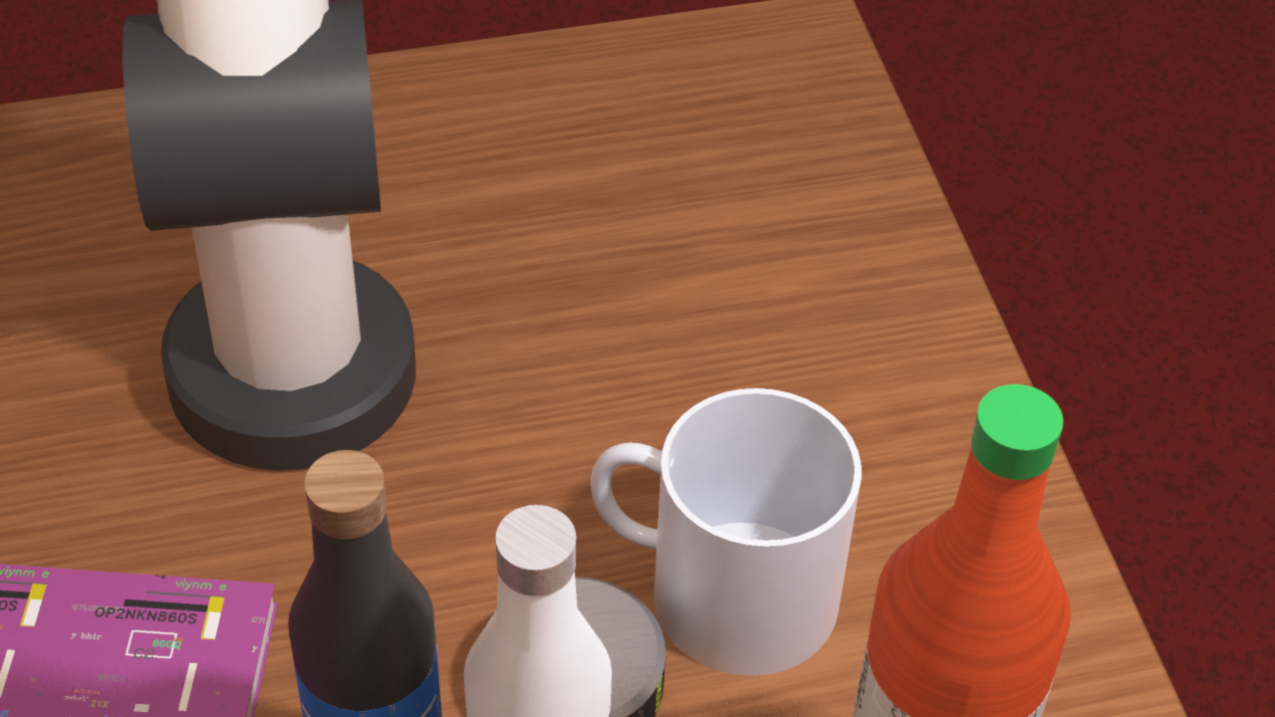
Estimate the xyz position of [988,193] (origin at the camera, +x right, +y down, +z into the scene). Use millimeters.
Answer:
(359, -169, 2225)

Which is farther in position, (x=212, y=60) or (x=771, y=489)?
(x=771, y=489)

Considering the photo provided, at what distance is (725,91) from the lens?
1322 millimetres

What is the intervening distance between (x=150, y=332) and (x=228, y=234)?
17.5cm

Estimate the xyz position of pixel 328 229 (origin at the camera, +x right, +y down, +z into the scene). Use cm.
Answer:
(-14.9, -6.2, 104.6)

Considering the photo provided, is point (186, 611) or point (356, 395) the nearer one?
point (186, 611)

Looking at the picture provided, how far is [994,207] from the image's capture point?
7.256ft

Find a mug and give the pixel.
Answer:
[749,493]

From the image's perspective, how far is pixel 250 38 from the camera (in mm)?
965

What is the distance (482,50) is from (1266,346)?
3.439ft

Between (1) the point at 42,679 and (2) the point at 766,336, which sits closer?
(1) the point at 42,679

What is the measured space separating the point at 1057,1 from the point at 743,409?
1.516 metres

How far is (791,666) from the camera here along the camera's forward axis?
41.35 inches

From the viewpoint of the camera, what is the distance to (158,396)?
1152 mm

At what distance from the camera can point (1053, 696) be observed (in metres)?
1.044

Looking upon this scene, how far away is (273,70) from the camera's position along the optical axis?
0.974 metres

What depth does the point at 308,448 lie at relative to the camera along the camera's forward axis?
1.106 metres

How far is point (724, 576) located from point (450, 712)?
0.151m
